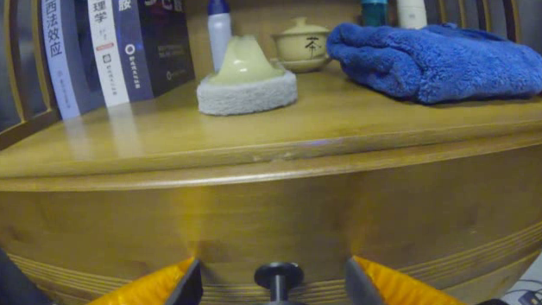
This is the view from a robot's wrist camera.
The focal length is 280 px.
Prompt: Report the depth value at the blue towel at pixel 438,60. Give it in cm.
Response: 14.9 cm

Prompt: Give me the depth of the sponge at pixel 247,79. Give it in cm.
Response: 18.1 cm

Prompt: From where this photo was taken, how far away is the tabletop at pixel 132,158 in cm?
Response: 13.3 cm

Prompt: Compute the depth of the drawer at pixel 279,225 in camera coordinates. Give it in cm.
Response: 12.8 cm

